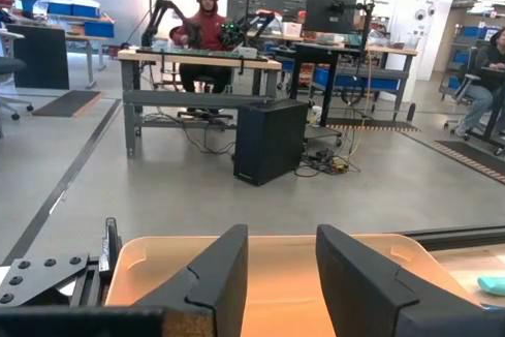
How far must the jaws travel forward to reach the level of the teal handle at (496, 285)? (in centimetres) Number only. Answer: 18.4
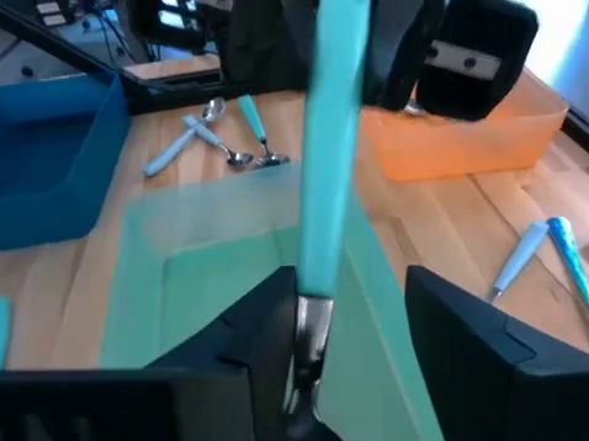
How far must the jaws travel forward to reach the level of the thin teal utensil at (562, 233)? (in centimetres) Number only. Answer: 23.1
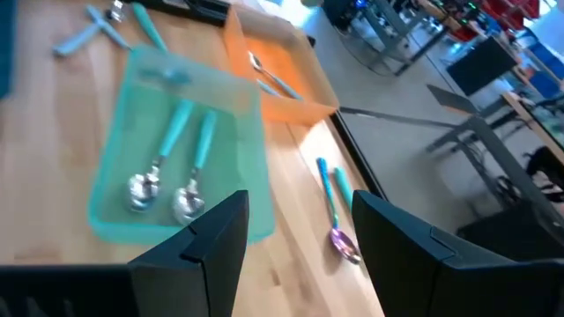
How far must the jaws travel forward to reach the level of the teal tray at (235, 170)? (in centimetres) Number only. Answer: 29.7
